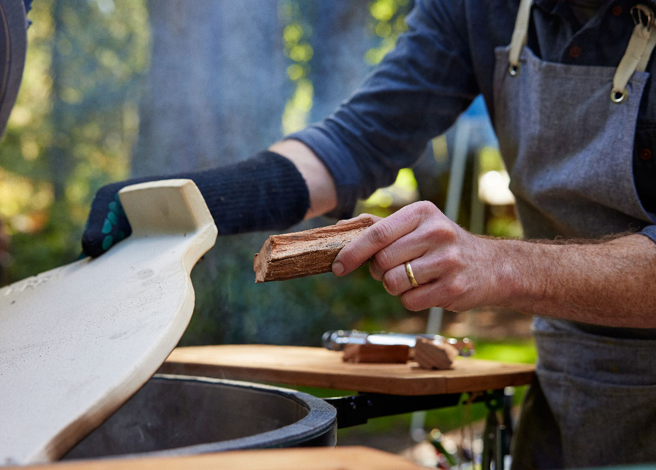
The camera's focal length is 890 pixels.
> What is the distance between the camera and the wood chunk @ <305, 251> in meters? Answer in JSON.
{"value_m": 0.798}
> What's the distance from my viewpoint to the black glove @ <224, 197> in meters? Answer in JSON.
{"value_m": 0.986}
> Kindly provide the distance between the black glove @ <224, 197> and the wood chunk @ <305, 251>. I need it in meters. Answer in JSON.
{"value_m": 0.218}
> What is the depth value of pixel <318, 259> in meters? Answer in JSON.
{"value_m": 0.807}
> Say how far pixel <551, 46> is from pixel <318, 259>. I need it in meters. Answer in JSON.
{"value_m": 0.450}
